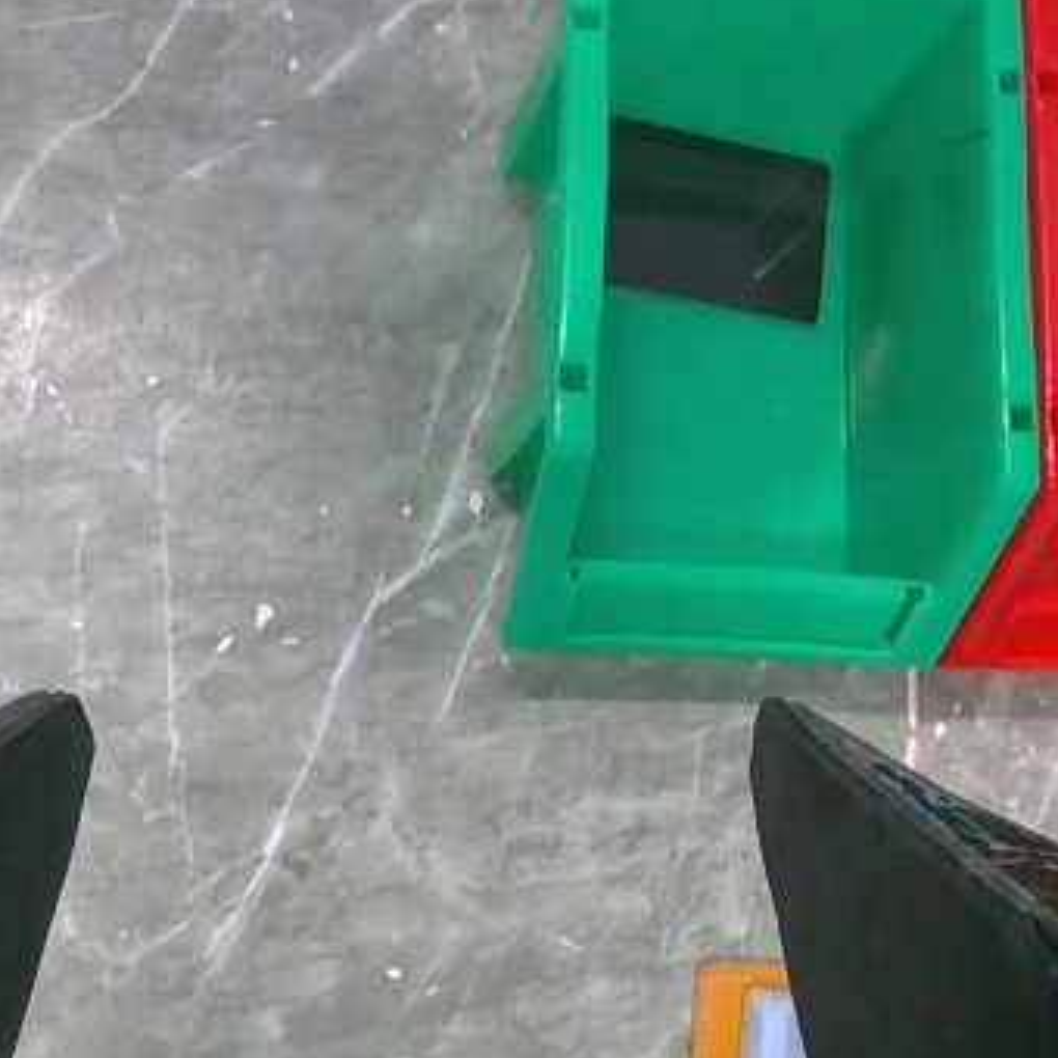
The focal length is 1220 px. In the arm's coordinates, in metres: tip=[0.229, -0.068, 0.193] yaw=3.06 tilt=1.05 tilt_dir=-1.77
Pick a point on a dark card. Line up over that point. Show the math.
Dark card: at (717, 222)
Going straight down, the gripper lands at: (343, 762)
Error right in the picture ≈ 0.109 m
Error up in the picture ≈ 0.163 m
Picture right, in the arm's axes = (cos(yaw), sin(yaw)) = (cos(3.06), sin(3.06)) = (-0.997, 0.082)
Picture up, in the arm's axes = (-sin(yaw), cos(yaw)) = (-0.082, -0.997)
Move = error right · picture right + error up · picture up = 0.109 · (-0.997, 0.082) + 0.163 · (-0.082, -0.997) = (-0.122, -0.154) m
Target = tip + move = (0.229, -0.068) + (-0.122, -0.154) = (0.107, -0.222) m
Length of the move = √((-0.122)² + (-0.154)²) = 0.196 m
Already lined up (within 0.02 m)? 0.196 ≥ 0.02, so no
